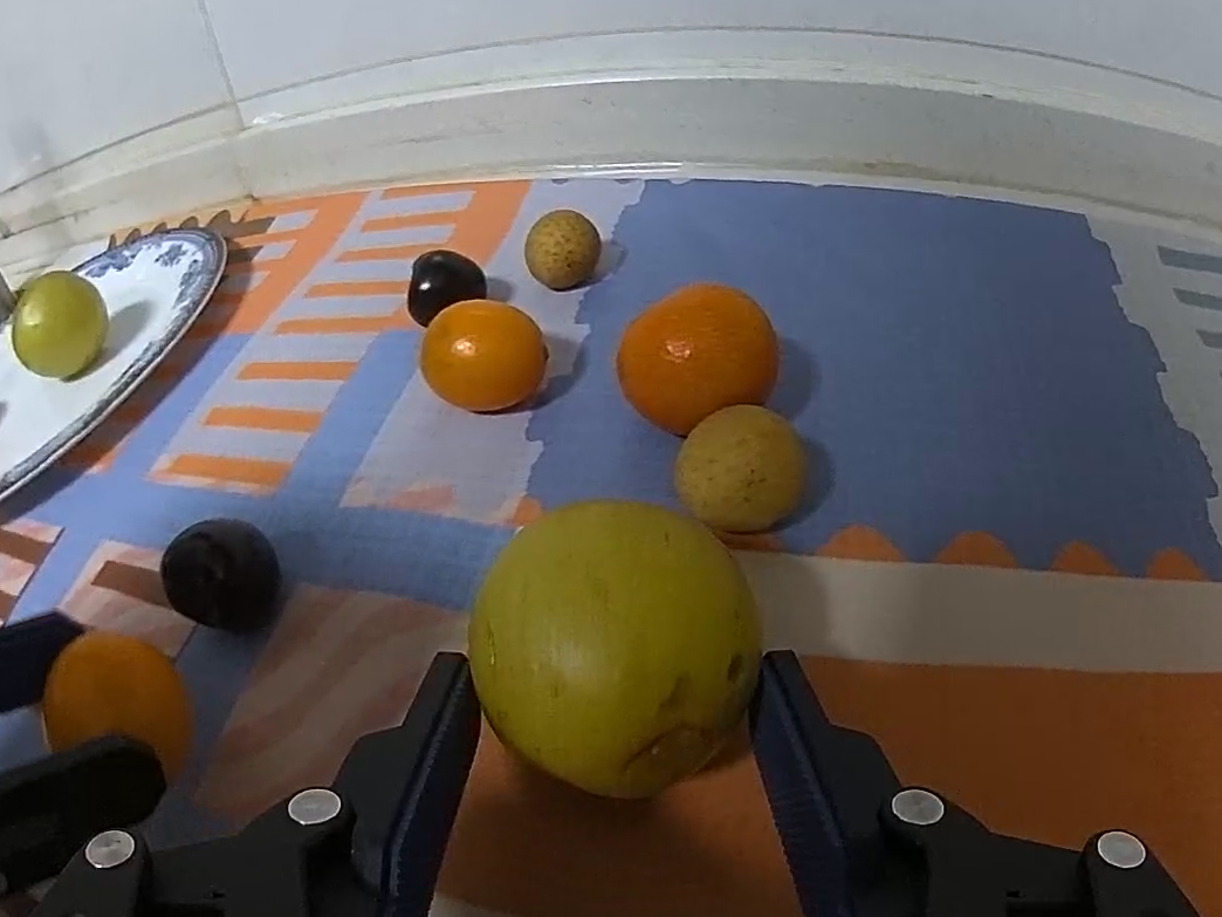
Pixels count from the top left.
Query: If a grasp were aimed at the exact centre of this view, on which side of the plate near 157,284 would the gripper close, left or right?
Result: right
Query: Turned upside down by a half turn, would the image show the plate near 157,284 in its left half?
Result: no
